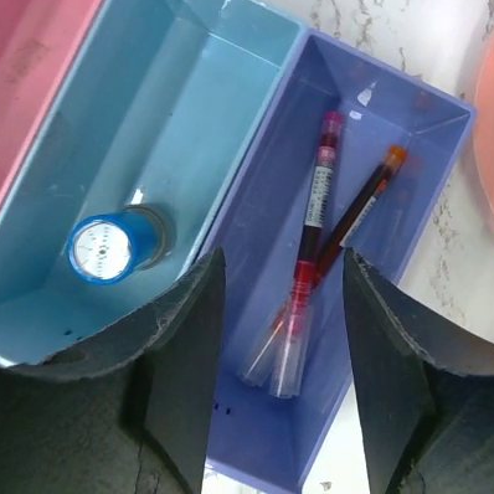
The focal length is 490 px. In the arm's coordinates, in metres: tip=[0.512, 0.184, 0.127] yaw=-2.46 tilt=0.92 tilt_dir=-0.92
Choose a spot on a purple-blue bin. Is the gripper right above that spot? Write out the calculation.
Purple-blue bin: pixel (264, 438)
Where the gripper would land: (277, 247)
Error right in the image ≈ -0.007 m
Error up in the image ≈ -0.080 m
Image right, in the arm's axes = (cos(yaw), sin(yaw)) = (cos(-2.46), sin(-2.46)) = (-0.777, -0.630)
Image up, in the arm's axes = (-sin(yaw), cos(yaw)) = (0.630, -0.777)
Move = error right × image right + error up × image up = -0.007 × (-0.777, -0.630) + (-0.080) × (0.630, -0.777) = (-0.045, 0.067) m
Goal = tip + move = (0.512, 0.184) + (-0.045, 0.067) = (0.467, 0.251) m
Length of the move = √((-0.045)² + 0.067²) = 0.081 m
Lined up (within 0.02 m)? 0.081 ≥ 0.02, so no
